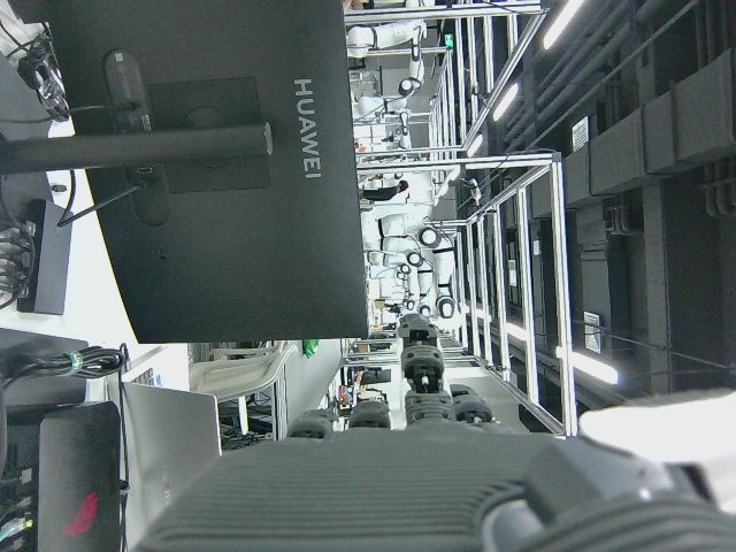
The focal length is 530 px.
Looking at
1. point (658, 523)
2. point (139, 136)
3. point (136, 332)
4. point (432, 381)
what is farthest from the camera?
point (136, 332)

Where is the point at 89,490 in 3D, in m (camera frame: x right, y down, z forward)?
(-0.349, 0.262, 0.661)

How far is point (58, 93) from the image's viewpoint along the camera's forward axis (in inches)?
27.46

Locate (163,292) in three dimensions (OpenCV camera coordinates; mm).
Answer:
(-270, 17, 701)

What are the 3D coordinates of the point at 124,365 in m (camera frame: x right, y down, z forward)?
(-0.335, 0.117, 0.729)

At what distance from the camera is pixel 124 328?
84.2cm

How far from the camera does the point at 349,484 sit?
91 mm

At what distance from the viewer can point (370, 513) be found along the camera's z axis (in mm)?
82

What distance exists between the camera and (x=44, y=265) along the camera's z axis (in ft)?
2.089

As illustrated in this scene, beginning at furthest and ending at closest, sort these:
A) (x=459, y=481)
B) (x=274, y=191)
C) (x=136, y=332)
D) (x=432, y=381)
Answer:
(x=136, y=332) → (x=274, y=191) → (x=432, y=381) → (x=459, y=481)

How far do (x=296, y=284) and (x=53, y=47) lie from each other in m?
0.381

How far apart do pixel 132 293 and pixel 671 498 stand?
73.6cm

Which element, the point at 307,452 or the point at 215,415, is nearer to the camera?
the point at 307,452

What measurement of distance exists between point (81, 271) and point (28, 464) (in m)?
0.266

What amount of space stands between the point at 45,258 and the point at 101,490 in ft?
0.992

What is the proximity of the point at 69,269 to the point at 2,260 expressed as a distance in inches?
4.49

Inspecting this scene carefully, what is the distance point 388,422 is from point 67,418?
601 mm

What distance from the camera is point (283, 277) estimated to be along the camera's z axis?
2.206 ft

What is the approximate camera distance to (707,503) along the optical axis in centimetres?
7.2

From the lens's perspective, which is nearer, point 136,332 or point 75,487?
point 75,487

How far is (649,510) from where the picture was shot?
6.2cm

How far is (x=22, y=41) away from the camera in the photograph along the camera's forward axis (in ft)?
2.185

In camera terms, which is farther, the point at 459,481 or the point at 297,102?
the point at 297,102
